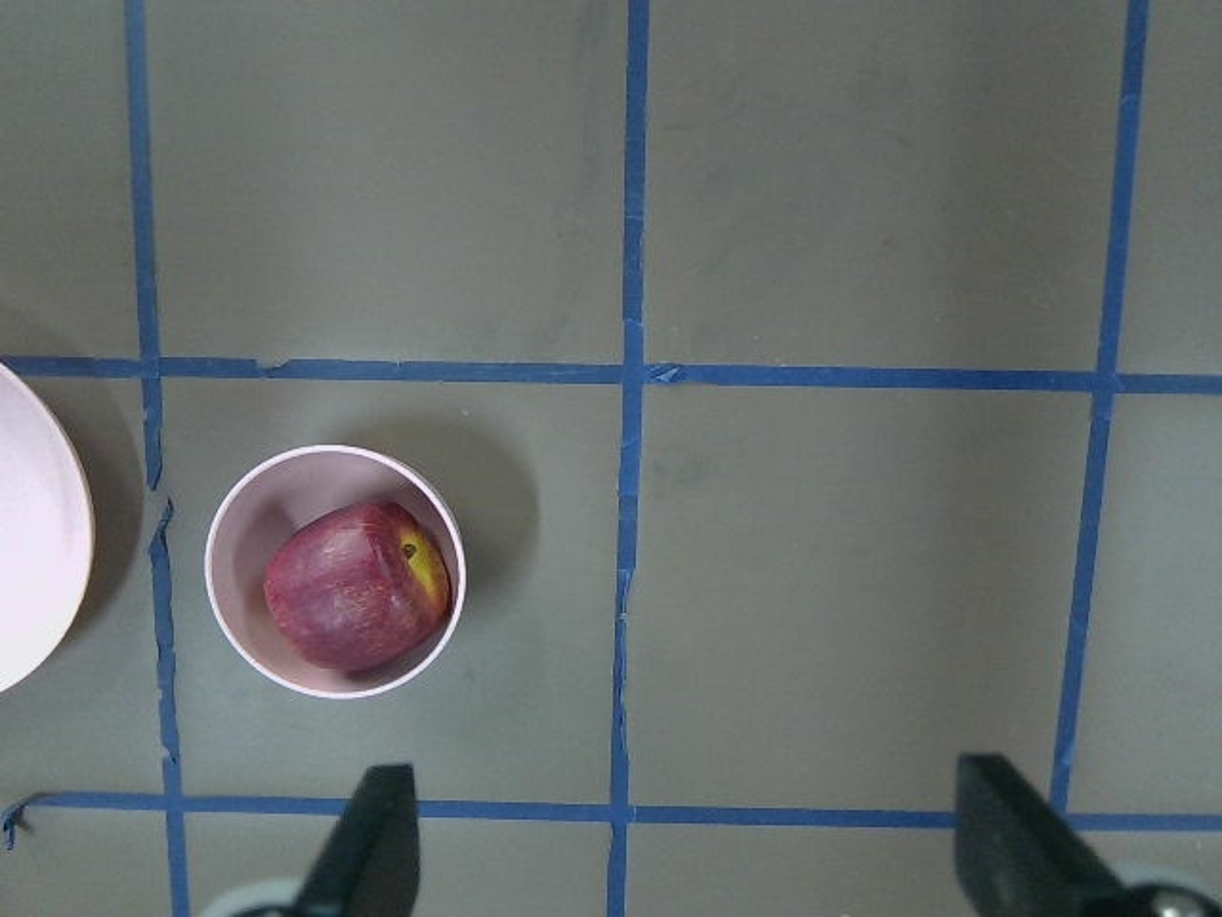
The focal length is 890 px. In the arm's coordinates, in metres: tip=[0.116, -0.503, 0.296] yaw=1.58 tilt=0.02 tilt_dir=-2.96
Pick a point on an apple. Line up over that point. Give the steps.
Apple: pixel (358, 583)
Where the gripper would land: (645, 523)
Error right in the picture ≈ -0.128 m
Error up in the picture ≈ -0.013 m
Picture right, in the arm's axes = (cos(yaw), sin(yaw)) = (cos(1.58), sin(1.58)) = (-0.009, 1.000)
Picture up, in the arm's axes = (-sin(yaw), cos(yaw)) = (-1.000, -0.009)
Move = error right × picture right + error up × picture up = -0.128 × (-0.009, 1.000) + (-0.013) × (-1.000, -0.009) = (0.014, -0.128) m
New position = tip + move = (0.116, -0.503) + (0.014, -0.128) = (0.130, -0.631) m
Length of the move = √(0.014² + (-0.128)²) = 0.129 m
Lined up before moving (within 0.02 m)? 0.129 ≥ 0.02, so no
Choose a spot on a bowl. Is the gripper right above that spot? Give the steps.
Bowl: pixel (308, 482)
Where the gripper would land: (645, 523)
Error right in the picture ≈ -0.169 m
Error up in the picture ≈ 0.027 m
Picture right, in the arm's axes = (cos(yaw), sin(yaw)) = (cos(1.58), sin(1.58)) = (-0.009, 1.000)
Picture up, in the arm's axes = (-sin(yaw), cos(yaw)) = (-1.000, -0.009)
Move = error right × picture right + error up × picture up = -0.169 × (-0.009, 1.000) + 0.027 × (-1.000, -0.009) = (-0.025, -0.169) m
New position = tip + move = (0.116, -0.503) + (-0.025, -0.169) = (0.091, -0.672) m
Length of the move = √((-0.025)² + (-0.169)²) = 0.171 m
Lined up (within 0.02 m)? 0.171 ≥ 0.02, so no
